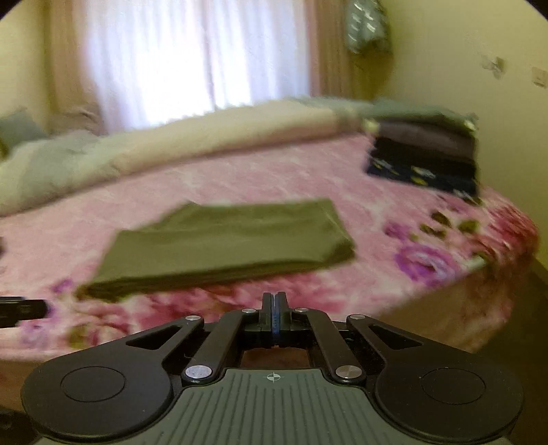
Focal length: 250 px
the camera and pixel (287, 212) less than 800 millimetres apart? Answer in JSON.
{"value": true}
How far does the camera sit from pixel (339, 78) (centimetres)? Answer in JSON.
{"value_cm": 180.6}
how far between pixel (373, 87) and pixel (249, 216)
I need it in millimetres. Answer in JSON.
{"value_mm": 2159}
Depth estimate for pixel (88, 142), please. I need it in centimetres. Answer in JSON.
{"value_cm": 98.2}
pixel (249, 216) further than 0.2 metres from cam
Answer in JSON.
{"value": true}
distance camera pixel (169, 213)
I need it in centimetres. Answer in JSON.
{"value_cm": 47.2}
